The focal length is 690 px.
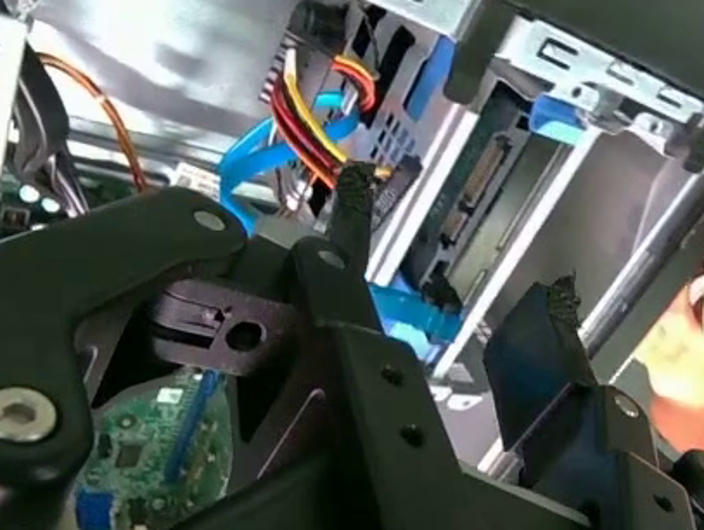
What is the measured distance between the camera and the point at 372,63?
0.863 feet

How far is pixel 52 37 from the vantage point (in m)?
0.294

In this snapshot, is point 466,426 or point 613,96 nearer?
point 613,96

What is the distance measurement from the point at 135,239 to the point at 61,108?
0.377 ft

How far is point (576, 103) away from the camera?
7.77 inches

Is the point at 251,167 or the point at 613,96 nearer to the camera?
the point at 613,96

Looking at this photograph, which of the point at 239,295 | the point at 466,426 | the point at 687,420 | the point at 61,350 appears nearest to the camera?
the point at 61,350

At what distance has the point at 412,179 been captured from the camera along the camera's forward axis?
221mm

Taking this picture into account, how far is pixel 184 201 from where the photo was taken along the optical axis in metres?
0.107

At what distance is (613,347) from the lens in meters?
0.251

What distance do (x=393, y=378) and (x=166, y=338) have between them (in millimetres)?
34

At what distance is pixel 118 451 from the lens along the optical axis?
0.424m

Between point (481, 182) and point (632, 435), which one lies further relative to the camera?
point (481, 182)

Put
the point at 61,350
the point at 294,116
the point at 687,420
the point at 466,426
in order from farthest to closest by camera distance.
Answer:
the point at 687,420
the point at 466,426
the point at 294,116
the point at 61,350

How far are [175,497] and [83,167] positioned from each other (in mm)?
221

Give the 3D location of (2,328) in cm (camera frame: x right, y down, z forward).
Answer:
(-3.6, 0.7, 7.1)

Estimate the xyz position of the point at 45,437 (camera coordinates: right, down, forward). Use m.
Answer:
(-0.028, 0.016, 0.063)

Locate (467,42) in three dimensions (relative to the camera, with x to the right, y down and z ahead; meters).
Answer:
(0.028, -0.052, 0.164)

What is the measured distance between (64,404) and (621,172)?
0.249 m

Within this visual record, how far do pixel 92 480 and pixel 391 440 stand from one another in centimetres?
41.0

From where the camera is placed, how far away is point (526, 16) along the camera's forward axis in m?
0.164

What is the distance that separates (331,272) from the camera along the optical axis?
109 mm

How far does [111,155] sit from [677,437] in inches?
25.23
